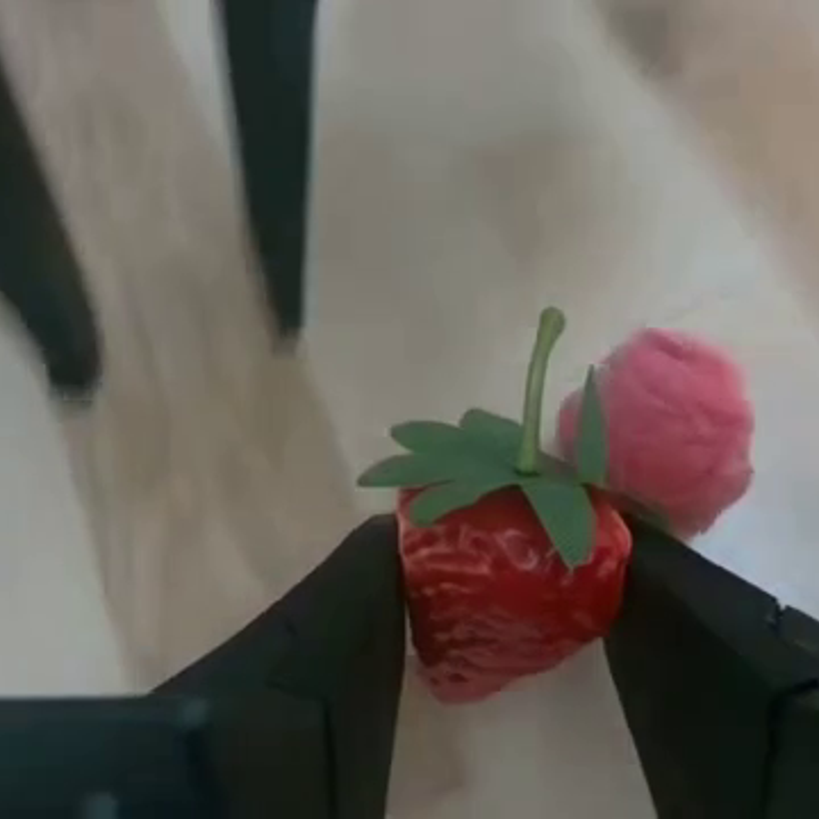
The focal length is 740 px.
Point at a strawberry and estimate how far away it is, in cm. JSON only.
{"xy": [510, 526], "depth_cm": 9.1}
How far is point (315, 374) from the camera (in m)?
0.139
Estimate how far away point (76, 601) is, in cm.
12.8
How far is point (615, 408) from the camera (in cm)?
10.5
